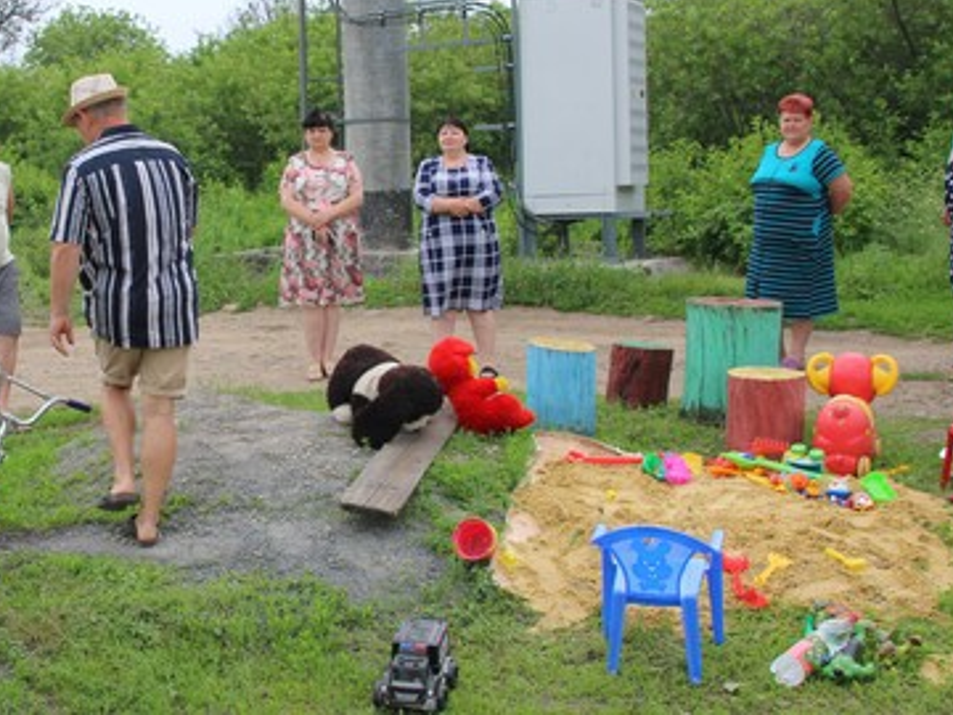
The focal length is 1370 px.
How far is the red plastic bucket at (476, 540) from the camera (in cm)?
506.6
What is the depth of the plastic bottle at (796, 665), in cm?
423.0
